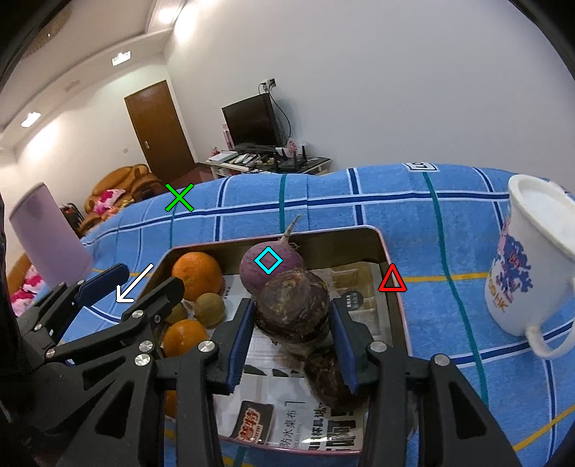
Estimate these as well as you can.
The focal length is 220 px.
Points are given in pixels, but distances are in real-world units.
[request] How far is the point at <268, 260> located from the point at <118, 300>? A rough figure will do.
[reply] approx. 0.24 meters
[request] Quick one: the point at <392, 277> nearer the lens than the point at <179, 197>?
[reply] yes
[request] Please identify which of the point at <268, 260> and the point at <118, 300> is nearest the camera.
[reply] the point at <268, 260>
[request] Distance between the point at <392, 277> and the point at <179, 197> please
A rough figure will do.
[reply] approx. 0.28 meters
